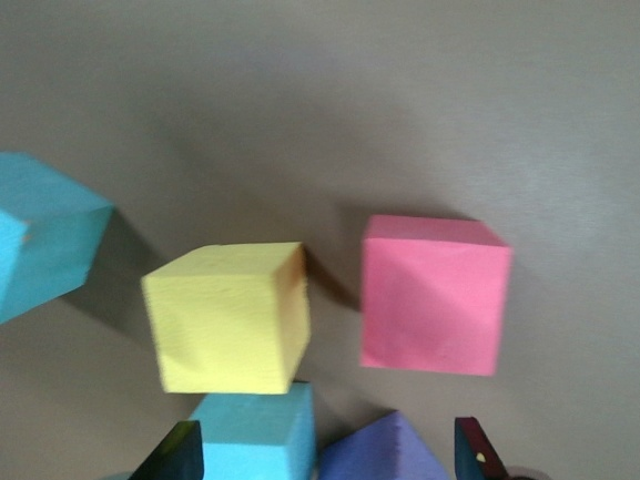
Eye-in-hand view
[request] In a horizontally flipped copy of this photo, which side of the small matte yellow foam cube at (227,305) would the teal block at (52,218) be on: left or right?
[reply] right
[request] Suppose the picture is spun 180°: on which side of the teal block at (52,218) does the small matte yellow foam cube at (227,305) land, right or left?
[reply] left
